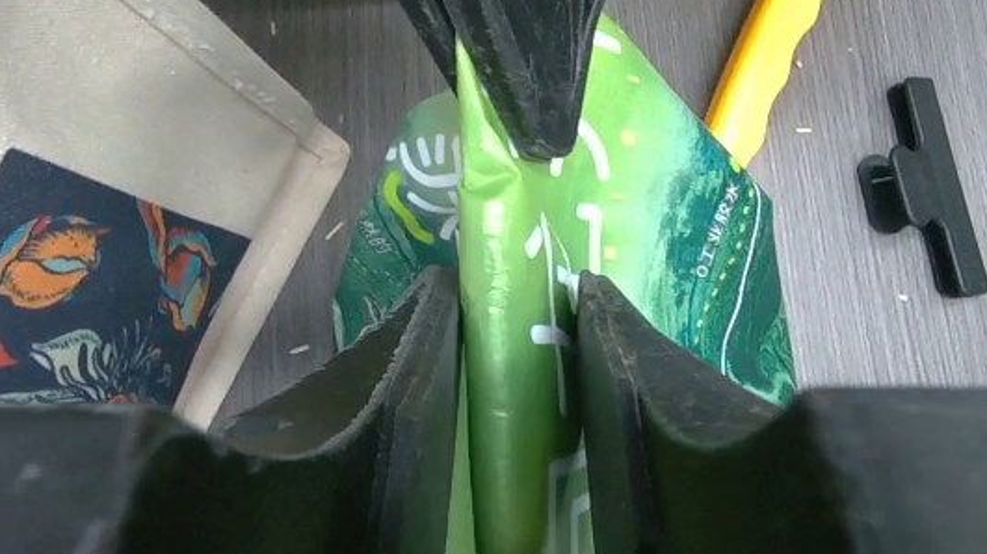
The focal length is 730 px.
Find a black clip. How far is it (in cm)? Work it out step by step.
Pixel: (911, 186)
Endpoints: (867, 208), (959, 182)
Size in the image = √((959 - 867)² + (208 - 182)²) = 96 px
True size ≈ 4.2 cm
Distance = focal length · true size / size in the image = 730 · 4.2 / 96 = 31.9 cm
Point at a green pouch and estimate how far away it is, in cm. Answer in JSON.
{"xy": [647, 209], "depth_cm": 17.1}
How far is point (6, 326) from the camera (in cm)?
16.8
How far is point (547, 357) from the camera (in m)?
0.125
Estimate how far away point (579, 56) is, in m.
0.141
